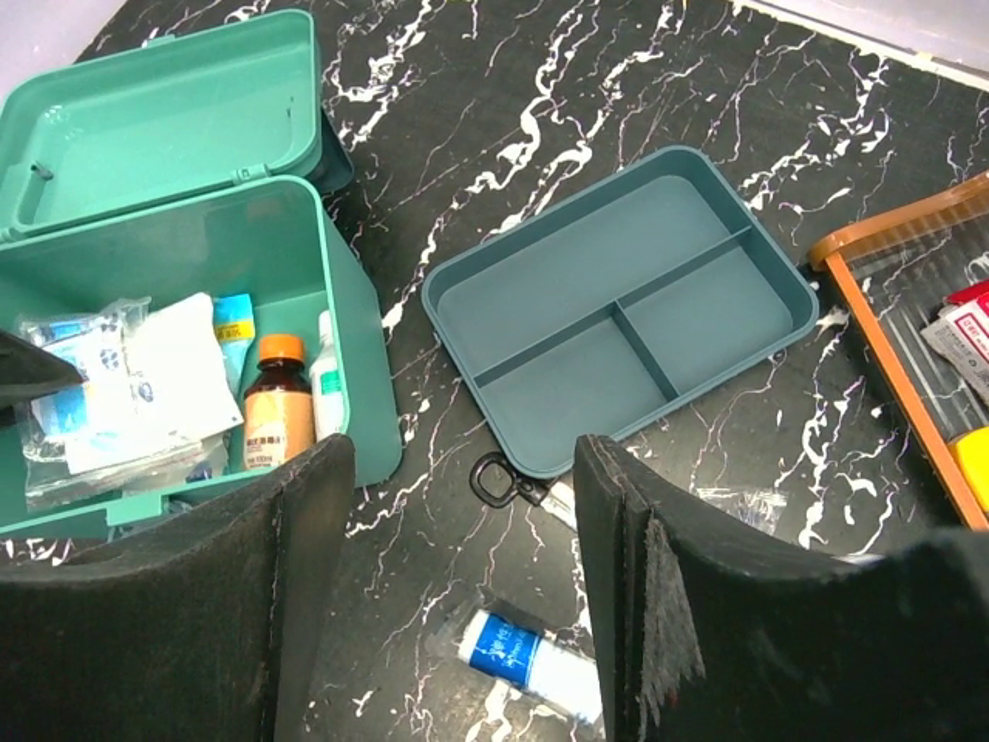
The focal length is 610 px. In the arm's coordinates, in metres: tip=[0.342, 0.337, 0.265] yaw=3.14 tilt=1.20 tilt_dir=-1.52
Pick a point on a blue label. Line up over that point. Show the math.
Blue label: pixel (502, 653)
Going straight down, the gripper lands at: (530, 524)
Gap right in the picture: about -0.016 m
Gap up in the picture: about -0.071 m
Picture right, in the arm's axes = (cos(yaw), sin(yaw)) = (cos(3.14), sin(3.14)) = (-1.000, 0.002)
Picture up, in the arm's axes = (-sin(yaw), cos(yaw)) = (-0.002, -1.000)
Move = gap right * picture right + gap up * picture up = -0.016 * (-1.000, 0.002) + (-0.071) * (-0.002, -1.000) = (0.016, 0.071) m
New position = tip + move = (0.342, 0.337) + (0.016, 0.071) = (0.358, 0.408) m
Distance to move = sqrt(0.016^2 + 0.071^2) = 0.073 m
Lined up before moving (within 0.02 m)? 0.073 >= 0.02, so no
